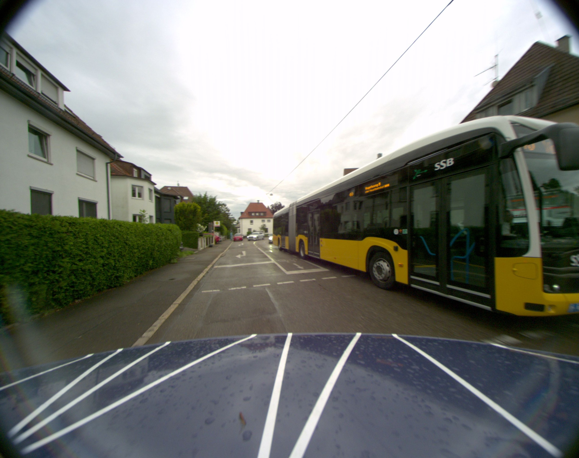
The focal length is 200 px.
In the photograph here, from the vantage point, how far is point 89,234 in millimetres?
4899

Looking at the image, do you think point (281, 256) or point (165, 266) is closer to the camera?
point (165, 266)

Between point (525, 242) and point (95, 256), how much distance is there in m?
8.94

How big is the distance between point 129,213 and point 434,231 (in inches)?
994

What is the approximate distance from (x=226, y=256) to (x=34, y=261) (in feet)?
37.8

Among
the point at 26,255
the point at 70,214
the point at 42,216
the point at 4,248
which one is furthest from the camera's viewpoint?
the point at 70,214

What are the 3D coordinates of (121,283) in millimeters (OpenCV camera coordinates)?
(-5177, 1591, 6239)

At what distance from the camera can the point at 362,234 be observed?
5619 millimetres

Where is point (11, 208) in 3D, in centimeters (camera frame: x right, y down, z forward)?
(-1096, -91, 799)

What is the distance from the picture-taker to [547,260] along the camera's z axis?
109 inches

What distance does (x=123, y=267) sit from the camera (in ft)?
20.2

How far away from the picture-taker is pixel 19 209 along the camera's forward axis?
27.3 ft

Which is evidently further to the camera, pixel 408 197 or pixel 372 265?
pixel 372 265

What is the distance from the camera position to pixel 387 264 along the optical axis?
4585 millimetres

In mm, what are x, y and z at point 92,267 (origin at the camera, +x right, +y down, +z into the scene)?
(-4781, 876, 4913)

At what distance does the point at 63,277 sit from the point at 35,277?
0.59 meters

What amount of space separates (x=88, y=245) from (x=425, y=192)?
7.39m

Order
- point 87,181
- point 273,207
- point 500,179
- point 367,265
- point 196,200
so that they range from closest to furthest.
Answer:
point 500,179
point 367,265
point 87,181
point 196,200
point 273,207

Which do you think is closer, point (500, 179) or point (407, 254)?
point (500, 179)

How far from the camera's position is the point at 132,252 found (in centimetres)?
658

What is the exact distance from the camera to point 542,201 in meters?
3.76

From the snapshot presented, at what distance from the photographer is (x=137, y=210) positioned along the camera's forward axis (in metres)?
21.2

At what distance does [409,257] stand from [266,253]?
39.7ft
